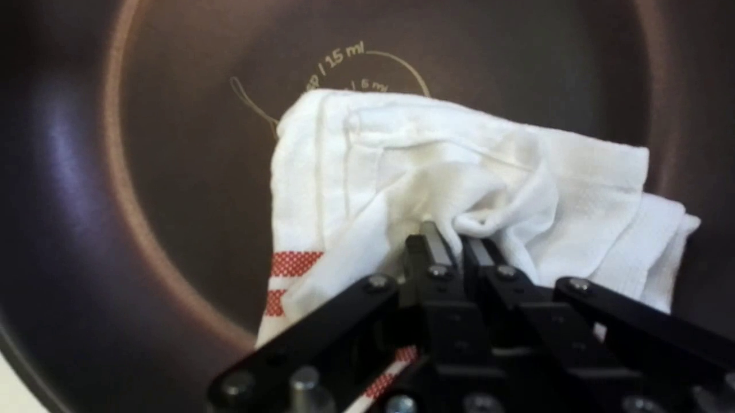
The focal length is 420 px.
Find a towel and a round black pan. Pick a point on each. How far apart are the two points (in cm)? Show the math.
Towel: at (394, 159), depth ≈ 15.6 cm
Round black pan: at (151, 85), depth ≈ 19.7 cm
Offset across the image ≈ 11.8 cm
Depth offset = 19.7 − 15.6 = 4.1 cm
Straight-line distance = √(offset across the image² + depth offset²) = √(11.8² + 4.1²) = 12.5 cm
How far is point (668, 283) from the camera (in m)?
0.15
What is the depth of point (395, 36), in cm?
18.0
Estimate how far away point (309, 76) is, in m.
0.19
